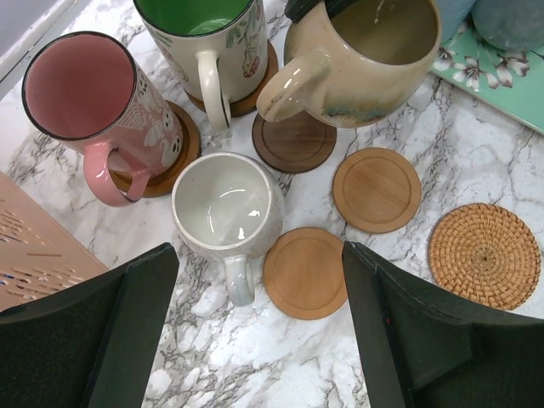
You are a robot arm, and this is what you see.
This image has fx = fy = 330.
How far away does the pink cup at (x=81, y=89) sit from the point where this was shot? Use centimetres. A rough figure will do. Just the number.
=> 27
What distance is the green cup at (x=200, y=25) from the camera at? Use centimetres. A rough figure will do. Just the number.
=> 35
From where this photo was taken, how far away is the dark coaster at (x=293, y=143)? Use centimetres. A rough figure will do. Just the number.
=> 35
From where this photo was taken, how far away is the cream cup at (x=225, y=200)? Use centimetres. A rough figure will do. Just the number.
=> 34
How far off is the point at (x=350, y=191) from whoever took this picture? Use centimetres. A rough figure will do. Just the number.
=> 34
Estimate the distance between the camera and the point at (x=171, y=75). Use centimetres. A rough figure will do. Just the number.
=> 38
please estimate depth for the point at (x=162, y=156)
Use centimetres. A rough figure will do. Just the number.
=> 32
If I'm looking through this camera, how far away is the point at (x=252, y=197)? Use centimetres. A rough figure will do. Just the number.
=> 34
